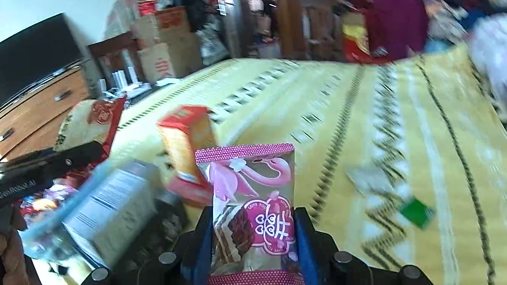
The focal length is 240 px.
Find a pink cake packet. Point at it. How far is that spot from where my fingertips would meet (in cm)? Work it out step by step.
Where the fingertips would meet: pixel (257, 218), depth ~ 12.9 cm
Pink cake packet: pixel (253, 177), depth ~ 12.0 cm
Ahead = object depth - fingertip depth = 12.0 - 12.9 = -0.9 cm
Right of the fingertips ~ -0.2 cm
Down from the fingertips ~ -2.4 cm
Straight-line distance = sqrt(ahead**2 + right**2 + down**2) = sqrt((-0.9)**2 + (-0.2)**2 + (-2.4)**2) = 2.6 cm
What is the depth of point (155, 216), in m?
0.332
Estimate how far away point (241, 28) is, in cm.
232.3
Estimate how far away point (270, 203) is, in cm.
11.5
